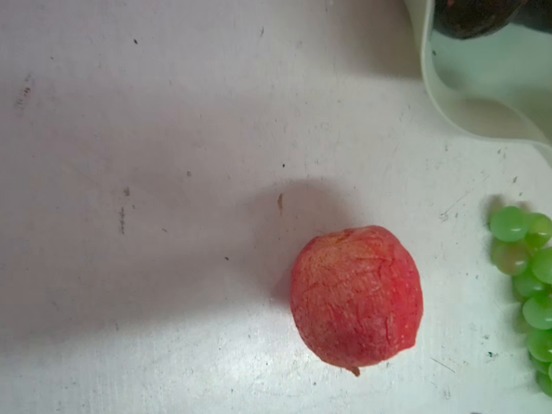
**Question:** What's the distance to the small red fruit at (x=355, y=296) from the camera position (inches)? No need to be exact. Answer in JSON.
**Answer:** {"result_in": 5}

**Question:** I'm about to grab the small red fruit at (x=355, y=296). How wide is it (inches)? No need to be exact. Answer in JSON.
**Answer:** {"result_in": 2}

